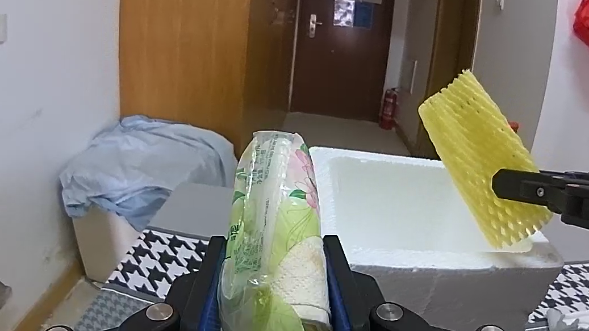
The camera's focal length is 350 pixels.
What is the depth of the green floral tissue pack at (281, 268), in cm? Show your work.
True size ≈ 3.1 cm
Edge pixels: (219, 277), (326, 262)
Apparent size = √((326 − 219)² + (277 − 262)²) = 108 px
Distance from the camera = focal length × true size / apparent size = 350 × 3.1 / 108 = 10.0 cm
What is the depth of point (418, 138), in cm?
286.1
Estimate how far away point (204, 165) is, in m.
1.264
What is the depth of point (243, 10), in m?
1.288
